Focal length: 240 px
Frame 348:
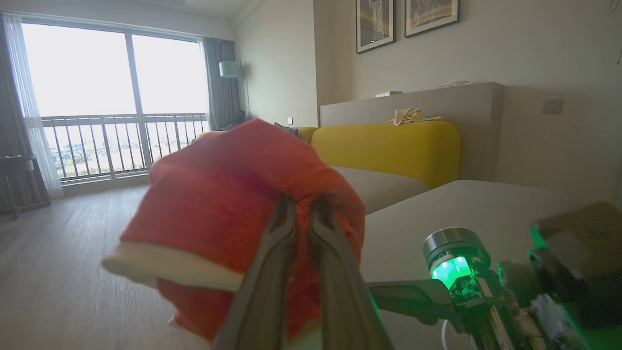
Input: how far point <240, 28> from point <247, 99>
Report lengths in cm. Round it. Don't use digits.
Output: One hundred four centimetres.
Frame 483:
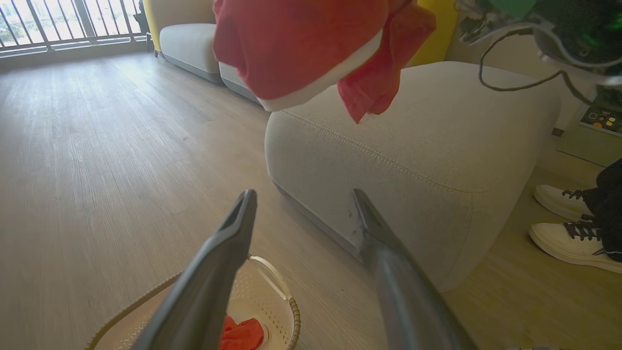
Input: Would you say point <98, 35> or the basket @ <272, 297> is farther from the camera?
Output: Point <98, 35>.
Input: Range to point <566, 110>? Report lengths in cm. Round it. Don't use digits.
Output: One hundred twenty-two centimetres.
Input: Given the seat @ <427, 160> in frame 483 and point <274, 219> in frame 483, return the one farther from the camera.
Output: Point <274, 219> in frame 483.
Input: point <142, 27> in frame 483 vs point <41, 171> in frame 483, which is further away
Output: Point <142, 27> in frame 483.
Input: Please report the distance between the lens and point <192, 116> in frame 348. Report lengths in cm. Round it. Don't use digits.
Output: Three hundred fifty-four centimetres.
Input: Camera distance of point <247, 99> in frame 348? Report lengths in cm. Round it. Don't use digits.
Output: Three hundred sixty-two centimetres.
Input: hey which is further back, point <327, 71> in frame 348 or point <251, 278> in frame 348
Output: Point <327, 71> in frame 348.
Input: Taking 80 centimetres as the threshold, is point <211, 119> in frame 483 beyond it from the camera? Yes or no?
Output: Yes.
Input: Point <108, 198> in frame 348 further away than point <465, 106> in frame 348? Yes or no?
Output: Yes.
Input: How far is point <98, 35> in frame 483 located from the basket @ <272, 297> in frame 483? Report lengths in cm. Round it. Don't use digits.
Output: Three hundred seventy-one centimetres.
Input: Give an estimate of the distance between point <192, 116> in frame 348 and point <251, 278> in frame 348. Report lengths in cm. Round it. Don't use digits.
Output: Three hundred ninety-five centimetres.
